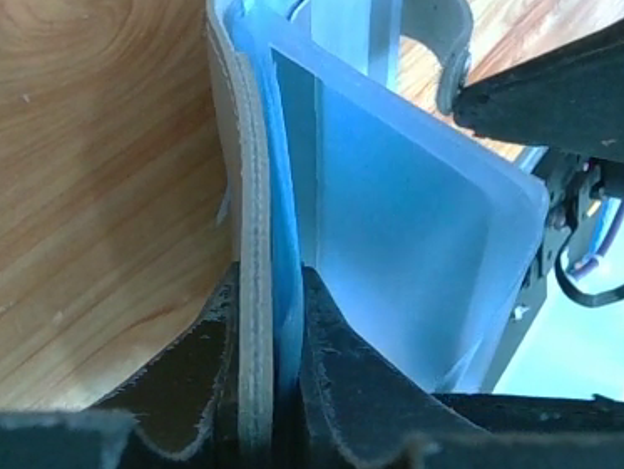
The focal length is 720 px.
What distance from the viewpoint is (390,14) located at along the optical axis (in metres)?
0.17

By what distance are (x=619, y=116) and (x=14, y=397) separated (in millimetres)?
145

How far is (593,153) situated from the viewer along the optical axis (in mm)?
180

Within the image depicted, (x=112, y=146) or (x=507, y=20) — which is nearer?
(x=112, y=146)

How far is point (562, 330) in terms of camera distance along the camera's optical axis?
518mm

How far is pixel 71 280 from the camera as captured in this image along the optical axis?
0.490 feet

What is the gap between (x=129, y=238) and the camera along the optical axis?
160 mm

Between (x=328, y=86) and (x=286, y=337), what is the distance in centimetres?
4.6

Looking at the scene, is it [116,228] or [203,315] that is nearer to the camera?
[203,315]

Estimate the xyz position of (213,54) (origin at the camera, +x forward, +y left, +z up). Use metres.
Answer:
(0.115, 0.016, 0.029)

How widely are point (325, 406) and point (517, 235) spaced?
2.28 inches

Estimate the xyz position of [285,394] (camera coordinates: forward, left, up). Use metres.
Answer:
(0.090, 0.003, -0.019)

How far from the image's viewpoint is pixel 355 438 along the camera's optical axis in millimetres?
69

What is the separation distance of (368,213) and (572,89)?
64mm

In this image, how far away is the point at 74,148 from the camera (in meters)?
0.14

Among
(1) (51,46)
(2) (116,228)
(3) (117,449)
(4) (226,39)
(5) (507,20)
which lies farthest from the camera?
(5) (507,20)

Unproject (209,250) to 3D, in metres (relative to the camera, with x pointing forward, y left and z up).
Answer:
(0.184, 0.026, -0.004)

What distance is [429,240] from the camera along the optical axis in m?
0.13

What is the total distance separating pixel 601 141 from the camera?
175 millimetres

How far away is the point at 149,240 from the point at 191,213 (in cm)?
1.4

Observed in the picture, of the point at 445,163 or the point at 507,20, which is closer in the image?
the point at 445,163

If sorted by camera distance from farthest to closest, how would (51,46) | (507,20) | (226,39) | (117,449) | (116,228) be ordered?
(507,20)
(116,228)
(51,46)
(226,39)
(117,449)
